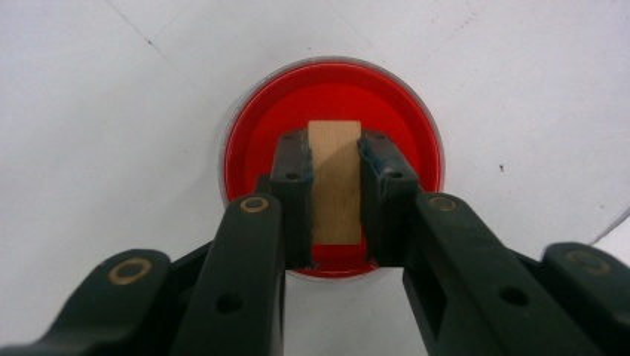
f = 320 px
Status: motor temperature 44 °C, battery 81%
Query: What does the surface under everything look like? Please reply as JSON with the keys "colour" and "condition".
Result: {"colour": "white", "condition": "slightly scuffed and marked"}
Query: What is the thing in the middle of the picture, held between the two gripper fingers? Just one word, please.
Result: Block
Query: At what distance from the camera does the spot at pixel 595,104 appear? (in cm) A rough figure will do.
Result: 13 centimetres
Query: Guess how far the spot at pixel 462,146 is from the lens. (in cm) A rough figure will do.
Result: 13 centimetres
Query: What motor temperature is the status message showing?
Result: The motor temperature is 44 °C.
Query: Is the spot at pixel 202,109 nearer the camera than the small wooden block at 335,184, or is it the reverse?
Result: the small wooden block at 335,184
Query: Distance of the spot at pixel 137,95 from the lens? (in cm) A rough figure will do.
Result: 13 centimetres
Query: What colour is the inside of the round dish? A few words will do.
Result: Bright red
